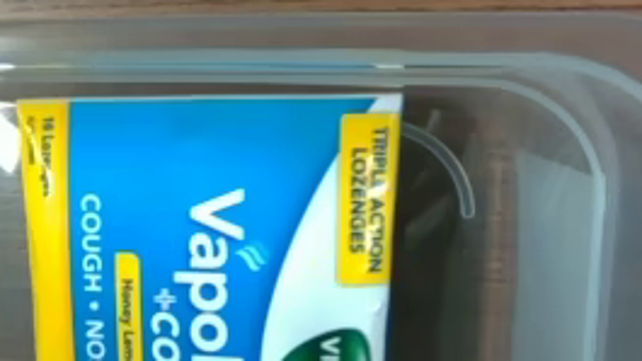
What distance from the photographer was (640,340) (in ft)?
0.63

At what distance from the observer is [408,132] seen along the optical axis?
7.44 inches

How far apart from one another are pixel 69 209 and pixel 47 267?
1.4 centimetres

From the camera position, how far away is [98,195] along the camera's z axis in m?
0.15

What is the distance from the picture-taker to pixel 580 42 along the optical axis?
18.6 centimetres

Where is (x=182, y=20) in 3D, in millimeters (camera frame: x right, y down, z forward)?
(-34, -39, 190)

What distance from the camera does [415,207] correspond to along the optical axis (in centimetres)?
19.2

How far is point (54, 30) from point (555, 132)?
12.2cm

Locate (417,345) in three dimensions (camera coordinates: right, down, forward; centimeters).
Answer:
(2.3, 4.0, 19.6)

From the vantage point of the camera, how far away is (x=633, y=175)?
189 mm

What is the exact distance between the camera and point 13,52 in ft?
0.63

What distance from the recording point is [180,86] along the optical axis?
192mm

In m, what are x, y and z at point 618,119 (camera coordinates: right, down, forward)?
(0.064, -0.013, 0.188)

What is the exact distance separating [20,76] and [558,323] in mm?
145

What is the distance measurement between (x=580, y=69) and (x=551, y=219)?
34 millimetres

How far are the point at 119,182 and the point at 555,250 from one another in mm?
102

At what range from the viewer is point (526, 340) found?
195 millimetres
